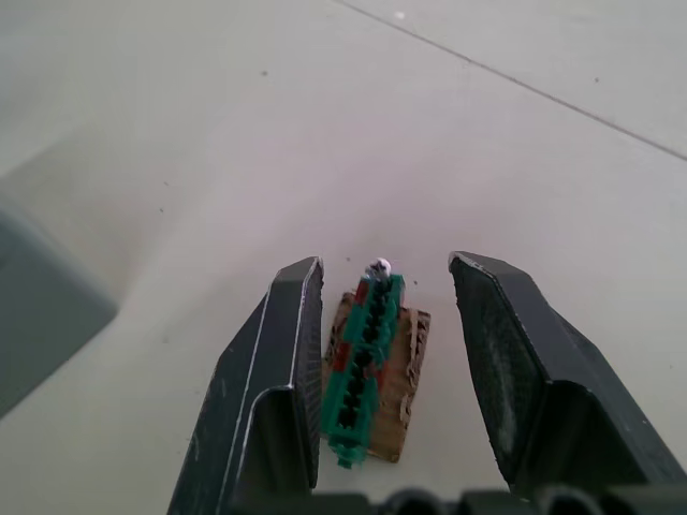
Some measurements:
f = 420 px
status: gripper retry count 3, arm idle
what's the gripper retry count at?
The gripper retry count is 3.
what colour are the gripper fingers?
The gripper fingers are black.
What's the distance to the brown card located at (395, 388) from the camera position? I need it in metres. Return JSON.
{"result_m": 0.114}
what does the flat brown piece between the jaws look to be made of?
corrugated cardboard
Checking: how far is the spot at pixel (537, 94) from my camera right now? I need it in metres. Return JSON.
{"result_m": 0.183}
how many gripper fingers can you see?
There are two gripper fingers in view.
